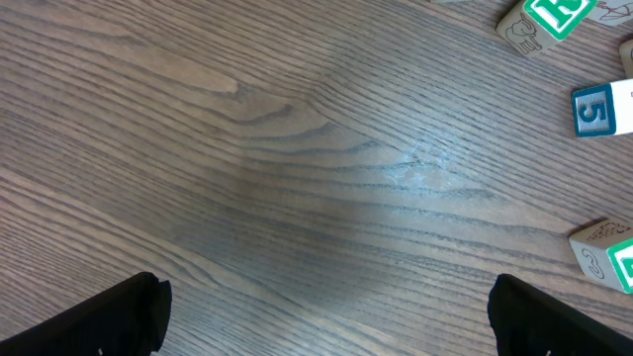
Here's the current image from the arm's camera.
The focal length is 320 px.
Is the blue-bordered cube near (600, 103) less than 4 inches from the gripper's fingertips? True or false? False.
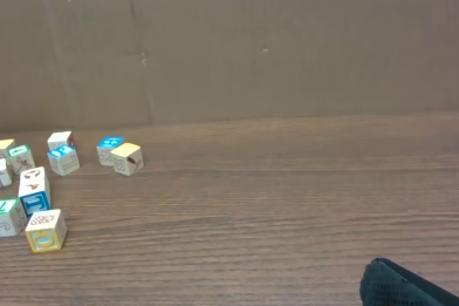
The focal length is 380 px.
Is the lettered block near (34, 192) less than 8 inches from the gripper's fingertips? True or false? False.
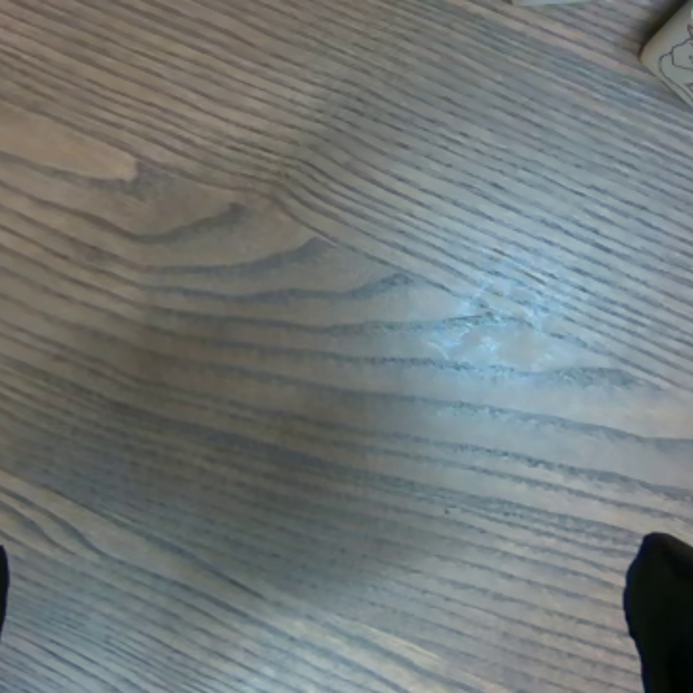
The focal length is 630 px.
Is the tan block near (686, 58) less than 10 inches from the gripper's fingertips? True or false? True.
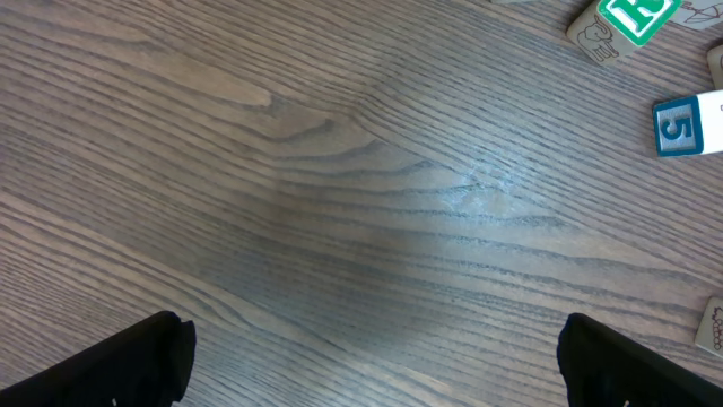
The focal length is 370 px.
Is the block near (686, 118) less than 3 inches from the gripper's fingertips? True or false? False.
